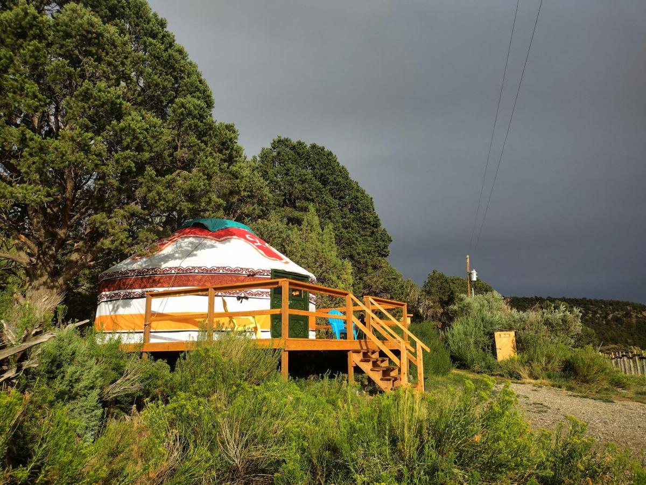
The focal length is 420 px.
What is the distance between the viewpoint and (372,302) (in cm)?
736

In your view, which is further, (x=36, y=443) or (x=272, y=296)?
(x=272, y=296)

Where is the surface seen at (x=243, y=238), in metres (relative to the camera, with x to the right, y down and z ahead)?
(-1.99, -0.09, 10.41)

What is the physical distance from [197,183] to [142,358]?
12.6 ft

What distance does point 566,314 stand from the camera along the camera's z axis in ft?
41.3

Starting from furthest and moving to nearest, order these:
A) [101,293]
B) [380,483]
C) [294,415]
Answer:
[101,293] > [294,415] > [380,483]

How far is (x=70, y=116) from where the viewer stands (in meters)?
7.77

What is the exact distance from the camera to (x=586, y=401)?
7090mm

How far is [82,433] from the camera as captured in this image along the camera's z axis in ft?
10.5

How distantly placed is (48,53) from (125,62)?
4.79 feet

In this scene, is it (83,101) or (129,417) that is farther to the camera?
(83,101)

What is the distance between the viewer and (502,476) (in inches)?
90.1

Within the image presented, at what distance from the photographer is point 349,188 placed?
22.1 m

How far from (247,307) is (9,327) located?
5.88 meters

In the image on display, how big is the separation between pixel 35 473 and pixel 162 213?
7.63 m

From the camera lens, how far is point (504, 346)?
1097 cm

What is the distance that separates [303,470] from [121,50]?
9581 mm

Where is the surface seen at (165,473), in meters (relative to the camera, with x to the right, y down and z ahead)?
(-0.99, 1.46, 2.63)

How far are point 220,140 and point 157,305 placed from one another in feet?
13.2

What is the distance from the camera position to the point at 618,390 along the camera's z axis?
27.9 feet

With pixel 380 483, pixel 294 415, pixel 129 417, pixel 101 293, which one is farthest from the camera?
pixel 101 293

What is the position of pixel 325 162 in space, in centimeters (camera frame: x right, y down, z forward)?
(15, -417, 2172)

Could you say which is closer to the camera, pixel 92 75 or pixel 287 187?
pixel 92 75
